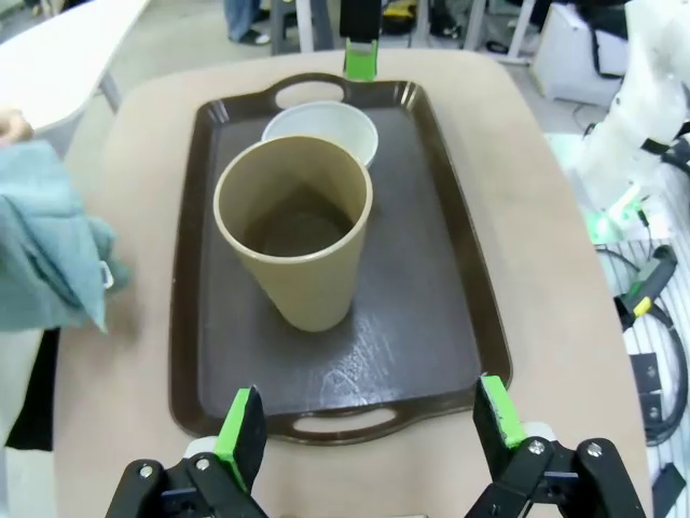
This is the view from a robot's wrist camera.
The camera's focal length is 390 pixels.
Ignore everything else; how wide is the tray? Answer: 29 centimetres
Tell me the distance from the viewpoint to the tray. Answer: 33 centimetres
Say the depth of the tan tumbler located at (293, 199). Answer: 28 centimetres
